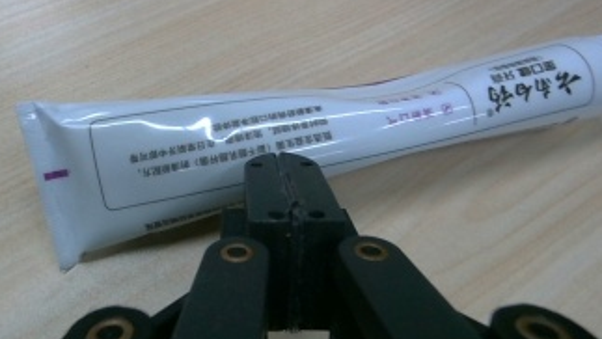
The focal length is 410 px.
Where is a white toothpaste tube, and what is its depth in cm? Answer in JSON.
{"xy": [136, 161], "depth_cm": 10.7}
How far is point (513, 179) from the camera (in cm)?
13.7
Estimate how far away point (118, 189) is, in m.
0.11
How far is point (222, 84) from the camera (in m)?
0.15
